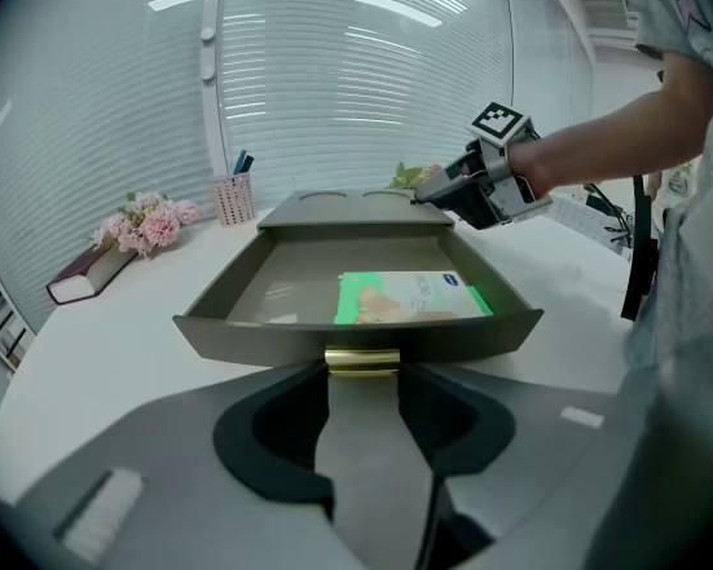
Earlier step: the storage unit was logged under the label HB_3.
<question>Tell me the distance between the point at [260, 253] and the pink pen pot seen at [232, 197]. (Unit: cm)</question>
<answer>Around 23.4 centimetres, point to point.</answer>
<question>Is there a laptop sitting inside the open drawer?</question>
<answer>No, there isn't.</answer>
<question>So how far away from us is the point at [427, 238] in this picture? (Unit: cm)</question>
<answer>Roughly 22.6 centimetres from the viewpoint.</answer>
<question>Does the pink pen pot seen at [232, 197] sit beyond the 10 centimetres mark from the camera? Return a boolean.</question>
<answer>true</answer>
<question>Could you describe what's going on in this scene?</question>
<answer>A shallow grey-brown drawer or tray sits on a white table with a green and white package inside, while the gripper is at its gold-coloured handle. A person's arm reaches in from the right with a device on the hand that carries a black and white square marker. Window blinds, pink flowers, a book and a pen holder are in the background.</answer>
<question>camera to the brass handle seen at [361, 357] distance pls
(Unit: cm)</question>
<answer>It's 9.9 centimetres away.</answer>
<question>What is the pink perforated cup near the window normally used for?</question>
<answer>Holding pens</answer>
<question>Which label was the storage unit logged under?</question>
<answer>HB_3</answer>
